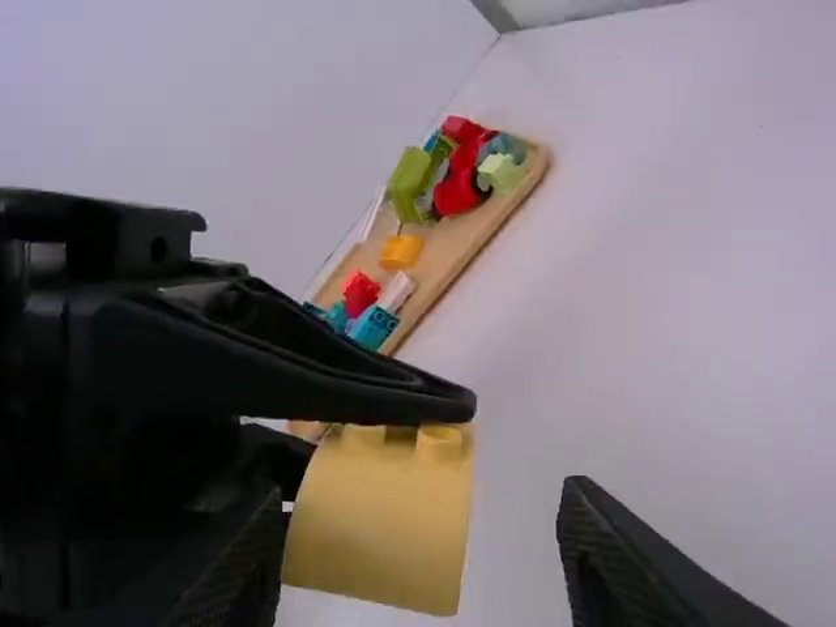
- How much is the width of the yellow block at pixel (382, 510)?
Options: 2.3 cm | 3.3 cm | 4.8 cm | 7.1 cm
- 3.3 cm
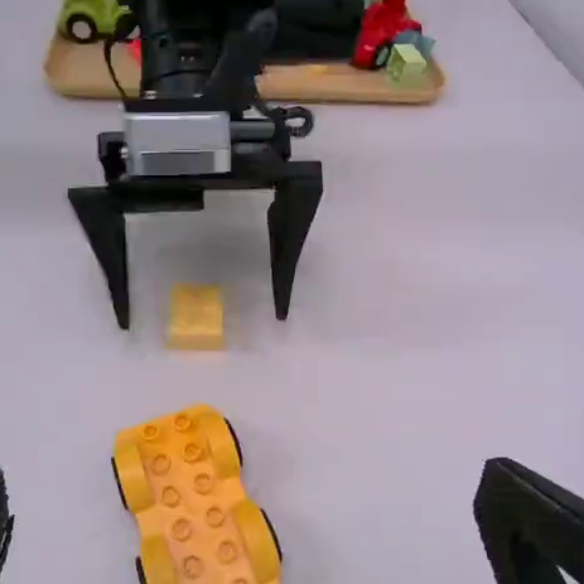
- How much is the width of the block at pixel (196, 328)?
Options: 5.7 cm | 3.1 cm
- 3.1 cm
